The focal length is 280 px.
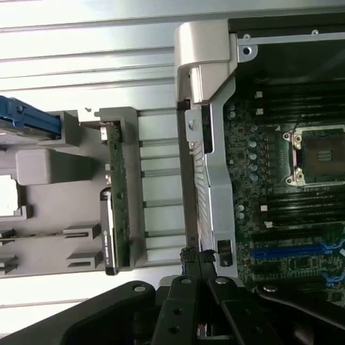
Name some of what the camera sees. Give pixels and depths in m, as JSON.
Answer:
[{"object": "gpu", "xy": [112, 209], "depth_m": 0.292}]

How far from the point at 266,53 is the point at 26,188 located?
0.322 meters

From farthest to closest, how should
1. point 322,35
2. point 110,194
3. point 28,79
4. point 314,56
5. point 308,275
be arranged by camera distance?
point 28,79 → point 308,275 → point 110,194 → point 314,56 → point 322,35

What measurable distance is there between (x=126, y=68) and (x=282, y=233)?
29.0cm

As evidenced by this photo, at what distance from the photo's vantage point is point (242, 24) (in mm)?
199

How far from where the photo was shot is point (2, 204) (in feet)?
1.168

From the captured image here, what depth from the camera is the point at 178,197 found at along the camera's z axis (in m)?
0.373

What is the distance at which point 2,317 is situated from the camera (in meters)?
0.381

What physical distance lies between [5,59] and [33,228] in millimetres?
224

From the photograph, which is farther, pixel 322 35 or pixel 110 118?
pixel 110 118

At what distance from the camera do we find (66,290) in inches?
14.84

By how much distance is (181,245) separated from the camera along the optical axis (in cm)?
37.3

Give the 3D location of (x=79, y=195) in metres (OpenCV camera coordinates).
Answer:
(-0.120, 0.029, 0.370)

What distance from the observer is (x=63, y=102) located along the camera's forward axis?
37.5 centimetres

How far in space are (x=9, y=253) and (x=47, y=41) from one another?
0.922 ft

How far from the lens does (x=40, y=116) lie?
0.281 meters

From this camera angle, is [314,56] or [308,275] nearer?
[314,56]

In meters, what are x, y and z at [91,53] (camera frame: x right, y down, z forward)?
(-0.105, -0.155, 0.372)
